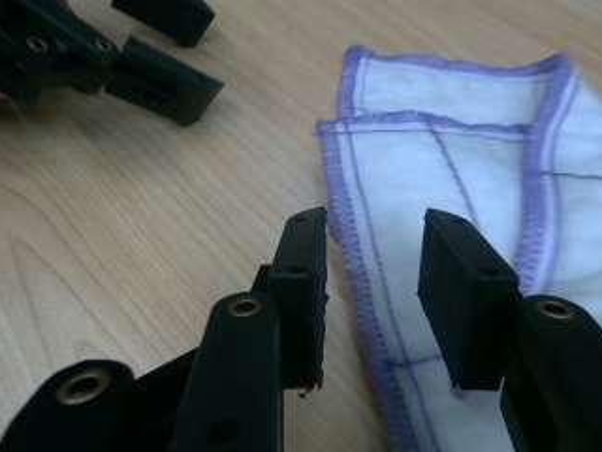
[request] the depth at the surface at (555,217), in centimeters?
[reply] ~15.0 cm
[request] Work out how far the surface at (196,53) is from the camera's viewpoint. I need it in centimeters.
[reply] ~21.2 cm
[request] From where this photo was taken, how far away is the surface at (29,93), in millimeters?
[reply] ~147 mm
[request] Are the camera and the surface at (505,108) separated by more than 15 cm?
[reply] Yes
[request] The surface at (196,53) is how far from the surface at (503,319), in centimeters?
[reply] ~19.6 cm
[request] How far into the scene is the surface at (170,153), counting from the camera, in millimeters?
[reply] ~177 mm
